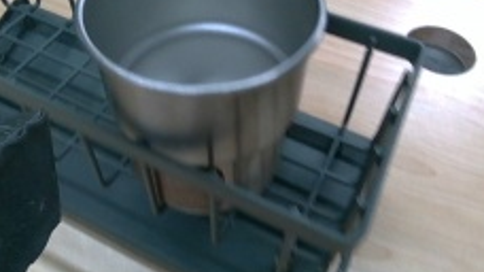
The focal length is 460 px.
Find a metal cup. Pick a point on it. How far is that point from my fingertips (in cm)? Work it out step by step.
Where the fingertips would meet: pixel (279, 122), depth ≈ 11.2 cm
Metal cup: pixel (202, 7), depth ≈ 19.0 cm
Forward = object depth - fingertip depth = 19.0 - 11.2 = 7.8 cm
Right of the fingertips ≈ -2.6 cm
Down from the fingertips ≈ -4.3 cm
Distance = √(forward² + right² + down²) = √(7.8² + (-2.6)² + (-4.3)²) = 9.3 cm
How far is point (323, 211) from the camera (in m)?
0.206
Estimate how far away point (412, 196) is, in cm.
25.0
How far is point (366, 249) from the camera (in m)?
0.230
